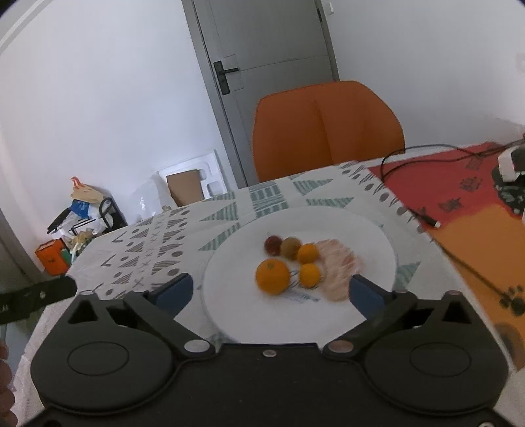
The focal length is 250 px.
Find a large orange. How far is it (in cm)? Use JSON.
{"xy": [273, 276], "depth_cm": 25.5}
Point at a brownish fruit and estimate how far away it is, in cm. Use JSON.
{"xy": [290, 247], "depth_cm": 29.4}
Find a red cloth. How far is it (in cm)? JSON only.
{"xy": [459, 187], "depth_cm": 34.6}
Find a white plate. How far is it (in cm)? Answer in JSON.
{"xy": [371, 230], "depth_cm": 26.5}
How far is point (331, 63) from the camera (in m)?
1.423
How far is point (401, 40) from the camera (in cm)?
71.4
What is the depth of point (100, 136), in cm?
145.1
